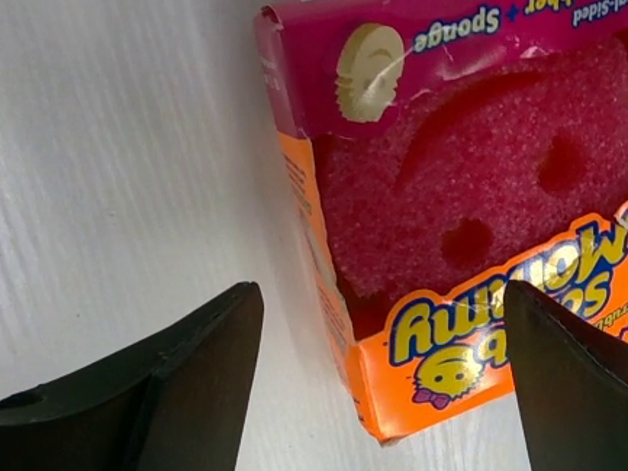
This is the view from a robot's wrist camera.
Looking at this photo, is point 550,44 or point 199,238 farther from where the picture was taken? Return JSON.
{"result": "point 199,238"}

For this image, determine the depth of point 93,325. (Unit: cm) Return JSON.
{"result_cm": 18.7}

what's the real distance point 93,325 to point 218,300
(Unit: cm) Return JSON.
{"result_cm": 7.3}

Looking at this photo, what's the depth of point 218,300? (Unit: cm) Return JSON.
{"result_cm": 13.3}

I want to know how far point 579,445 is from point 141,110. (Unit: cm) Return JSON.
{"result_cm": 13.8}

How far does point 579,277 sit from point 550,44? (Unit: cm) Return JSON.
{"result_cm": 7.2}

So how far away from us is point 579,445 in this picture? (Unit: cm) Return JSON.
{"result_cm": 8.9}

